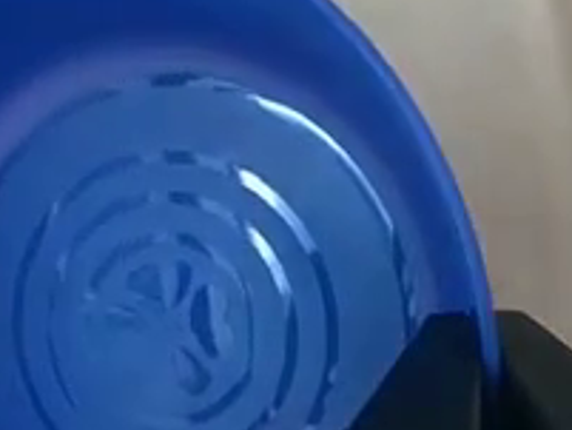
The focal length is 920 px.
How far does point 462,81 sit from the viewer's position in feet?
1.02

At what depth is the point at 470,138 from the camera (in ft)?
1.01

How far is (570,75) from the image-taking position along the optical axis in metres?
0.29

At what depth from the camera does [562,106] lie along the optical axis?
29.0 centimetres

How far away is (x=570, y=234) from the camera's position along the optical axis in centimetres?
28.5

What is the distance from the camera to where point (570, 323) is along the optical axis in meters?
0.28

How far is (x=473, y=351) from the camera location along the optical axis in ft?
0.30

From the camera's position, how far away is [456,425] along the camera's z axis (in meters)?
0.07

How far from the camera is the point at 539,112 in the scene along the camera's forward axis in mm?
294
